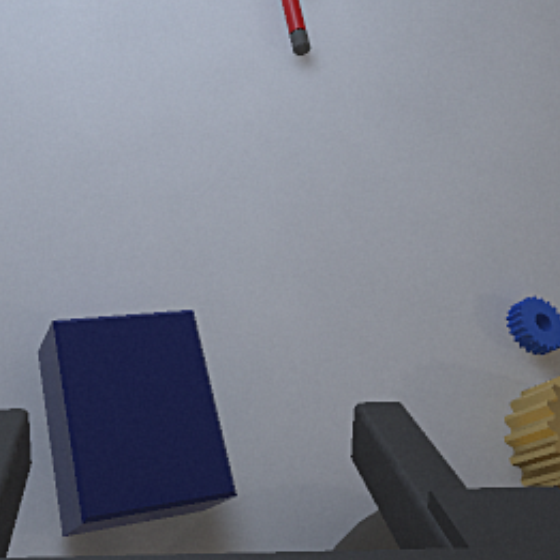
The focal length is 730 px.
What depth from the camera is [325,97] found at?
0.351 m

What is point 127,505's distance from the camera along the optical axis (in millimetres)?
199

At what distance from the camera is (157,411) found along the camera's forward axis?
0.703 feet

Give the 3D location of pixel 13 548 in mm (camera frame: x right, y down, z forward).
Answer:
(-78, 80, 209)

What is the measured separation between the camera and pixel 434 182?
0.357 m

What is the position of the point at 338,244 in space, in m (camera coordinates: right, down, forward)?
(0.023, -0.015, 0.315)

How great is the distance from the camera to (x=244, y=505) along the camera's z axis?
24.7 centimetres

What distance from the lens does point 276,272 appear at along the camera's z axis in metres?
0.294

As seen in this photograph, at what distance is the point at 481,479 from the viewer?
295 millimetres

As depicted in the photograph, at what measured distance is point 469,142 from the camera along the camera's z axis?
0.380m

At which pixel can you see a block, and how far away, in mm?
[131,420], 210 mm
